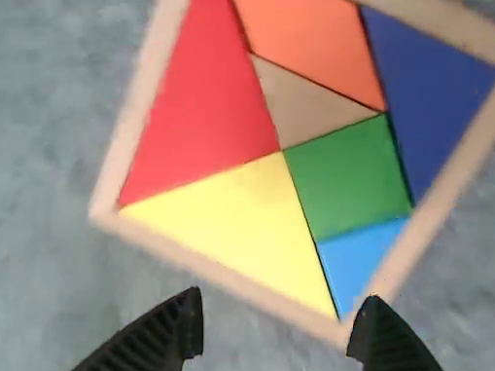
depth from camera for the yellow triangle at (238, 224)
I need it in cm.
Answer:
approximately 19.0 cm
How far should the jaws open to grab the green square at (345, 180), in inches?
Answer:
approximately 1.5 in
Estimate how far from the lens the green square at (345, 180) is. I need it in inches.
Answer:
approximately 6.8 in
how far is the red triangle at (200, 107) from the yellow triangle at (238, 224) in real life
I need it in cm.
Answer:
approximately 5.1 cm
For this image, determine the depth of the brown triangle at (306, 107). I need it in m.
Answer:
approximately 0.168 m
